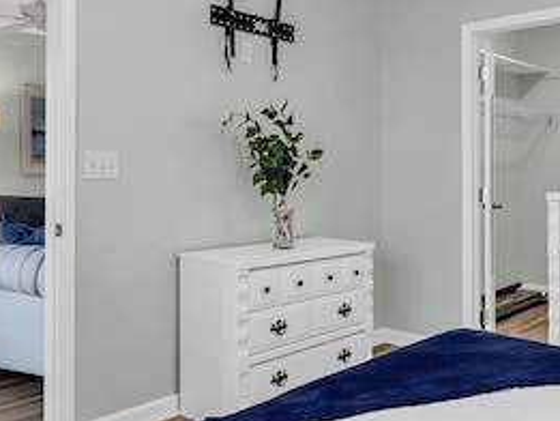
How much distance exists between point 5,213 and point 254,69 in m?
3.57

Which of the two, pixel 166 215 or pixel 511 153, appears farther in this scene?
pixel 511 153

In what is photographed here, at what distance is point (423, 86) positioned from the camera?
4.30 metres

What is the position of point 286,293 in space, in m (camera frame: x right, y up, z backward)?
(0.03, -0.37, -3.22)

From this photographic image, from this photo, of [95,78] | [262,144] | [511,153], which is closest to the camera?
[95,78]

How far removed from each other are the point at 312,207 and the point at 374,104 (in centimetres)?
91

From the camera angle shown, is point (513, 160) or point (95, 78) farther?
point (513, 160)

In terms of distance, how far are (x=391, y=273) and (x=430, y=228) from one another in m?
0.43

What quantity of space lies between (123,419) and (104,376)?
220mm

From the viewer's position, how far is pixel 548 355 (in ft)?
6.47

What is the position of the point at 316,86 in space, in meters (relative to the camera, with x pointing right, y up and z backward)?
(0.22, 0.75, -4.04)

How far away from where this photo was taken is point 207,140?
343 cm

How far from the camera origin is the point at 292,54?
3869 millimetres

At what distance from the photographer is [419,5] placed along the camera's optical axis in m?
4.29

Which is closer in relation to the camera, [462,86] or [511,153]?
[462,86]

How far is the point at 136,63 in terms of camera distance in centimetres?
306

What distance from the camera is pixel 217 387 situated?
3.10m

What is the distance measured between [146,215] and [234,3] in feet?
4.00

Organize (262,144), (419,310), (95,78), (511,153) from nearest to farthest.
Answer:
(95,78), (262,144), (419,310), (511,153)

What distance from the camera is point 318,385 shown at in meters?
1.72

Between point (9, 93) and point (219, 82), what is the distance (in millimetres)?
4349

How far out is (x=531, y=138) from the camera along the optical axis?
5.83m

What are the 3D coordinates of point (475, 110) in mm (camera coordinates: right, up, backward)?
(1184, 611, -4084)
